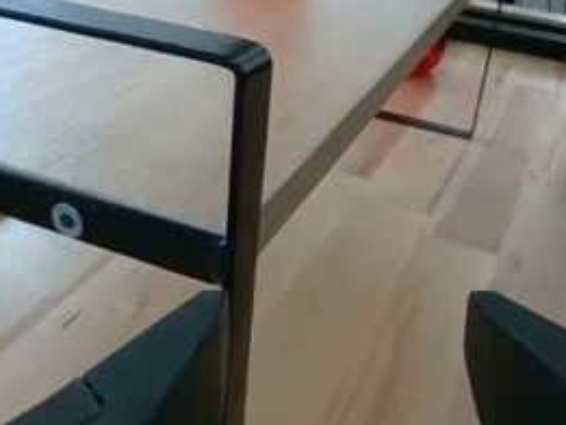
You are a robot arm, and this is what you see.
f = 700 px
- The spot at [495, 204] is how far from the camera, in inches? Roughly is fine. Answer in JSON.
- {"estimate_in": 17}
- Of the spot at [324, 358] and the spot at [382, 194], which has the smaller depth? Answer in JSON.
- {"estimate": "spot at [324, 358]"}
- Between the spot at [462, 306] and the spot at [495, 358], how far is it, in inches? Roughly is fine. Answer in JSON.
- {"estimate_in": 10}
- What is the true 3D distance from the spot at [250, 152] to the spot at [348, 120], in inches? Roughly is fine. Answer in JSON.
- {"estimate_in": 3}
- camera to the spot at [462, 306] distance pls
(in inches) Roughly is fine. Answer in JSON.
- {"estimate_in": 13}
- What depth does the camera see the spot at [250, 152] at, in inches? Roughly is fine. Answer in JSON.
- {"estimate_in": 4}
